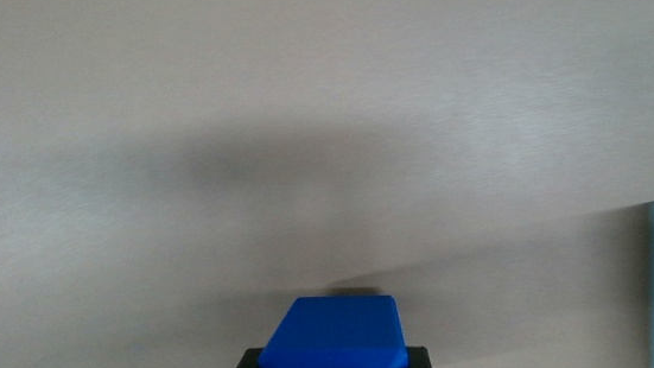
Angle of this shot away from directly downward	7 degrees
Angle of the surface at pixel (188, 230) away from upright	90 degrees
